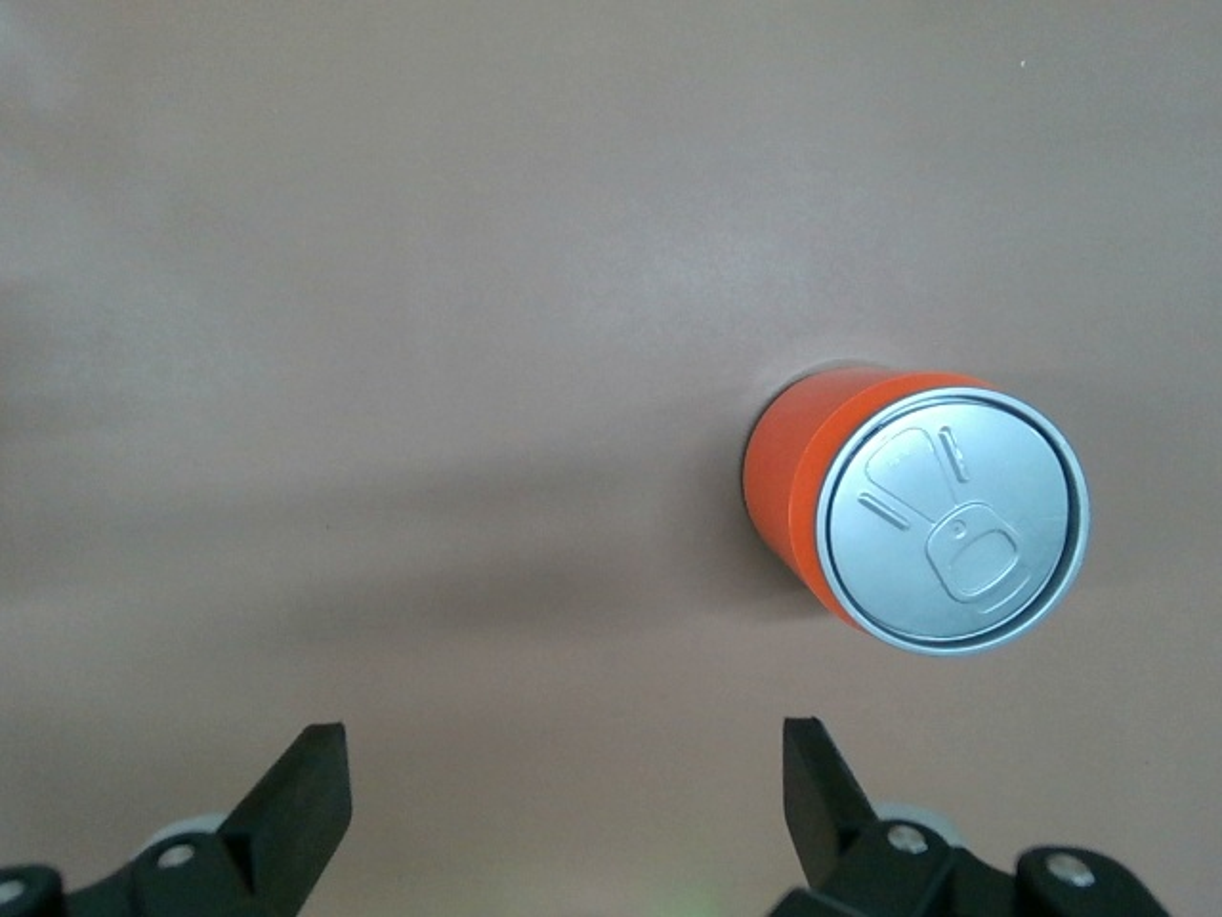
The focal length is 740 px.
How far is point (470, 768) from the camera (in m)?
0.683
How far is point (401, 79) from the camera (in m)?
0.593
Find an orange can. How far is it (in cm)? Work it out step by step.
Pixel: (923, 497)
Edge pixels: (848, 622), (981, 381)
Size in the image = √((981 − 848)² + (622 − 381)²) = 275 px
True size ≈ 16.1 cm
Depth = focal length × true size / size in the image = 740 × 16.1 / 275 = 43.3 cm
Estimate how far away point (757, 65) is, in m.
0.588
